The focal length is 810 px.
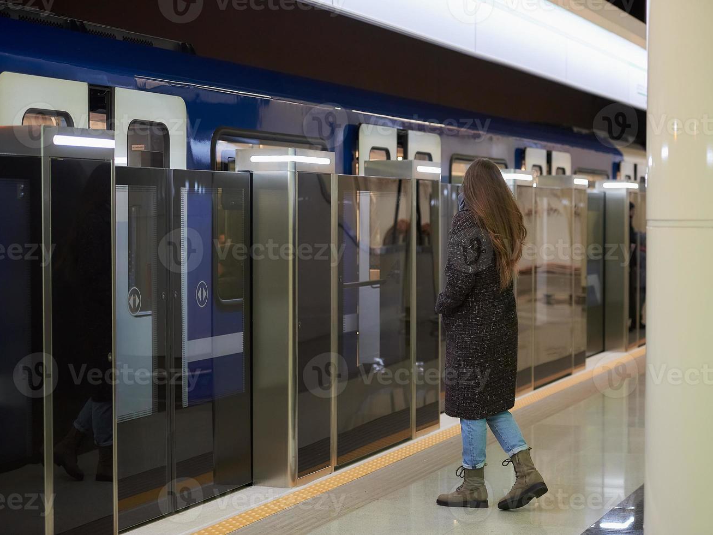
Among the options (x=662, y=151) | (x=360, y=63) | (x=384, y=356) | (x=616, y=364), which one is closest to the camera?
(x=662, y=151)

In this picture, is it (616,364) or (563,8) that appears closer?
(563,8)

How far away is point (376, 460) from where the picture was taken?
15.8 feet

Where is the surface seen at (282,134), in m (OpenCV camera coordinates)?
(-0.46, -0.83, 5.04)

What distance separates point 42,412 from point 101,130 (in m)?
1.14

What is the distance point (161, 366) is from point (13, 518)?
1.02 metres

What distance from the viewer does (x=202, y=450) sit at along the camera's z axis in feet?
13.6

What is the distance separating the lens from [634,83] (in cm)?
993

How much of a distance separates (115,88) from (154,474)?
1.90m

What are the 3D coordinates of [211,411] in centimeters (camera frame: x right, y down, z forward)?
(-75, 75, 419)

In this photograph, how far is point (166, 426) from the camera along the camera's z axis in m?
3.97

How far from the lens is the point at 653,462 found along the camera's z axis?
2937mm

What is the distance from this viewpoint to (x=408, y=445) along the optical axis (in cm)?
516

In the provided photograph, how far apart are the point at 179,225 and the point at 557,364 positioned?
4.49 meters

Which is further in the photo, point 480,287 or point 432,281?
point 432,281

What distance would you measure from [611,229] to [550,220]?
7.19ft

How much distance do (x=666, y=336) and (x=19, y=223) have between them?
243cm

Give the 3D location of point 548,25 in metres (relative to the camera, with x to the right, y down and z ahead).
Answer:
(1.71, -2.15, 7.16)

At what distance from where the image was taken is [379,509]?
3999mm

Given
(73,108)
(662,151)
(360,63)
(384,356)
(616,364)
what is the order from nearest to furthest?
(662,151) < (73,108) < (384,356) < (360,63) < (616,364)

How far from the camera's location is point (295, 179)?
4.25 m

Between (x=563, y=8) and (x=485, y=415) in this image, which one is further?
(x=563, y=8)

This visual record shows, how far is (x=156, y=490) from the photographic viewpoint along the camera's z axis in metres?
3.92
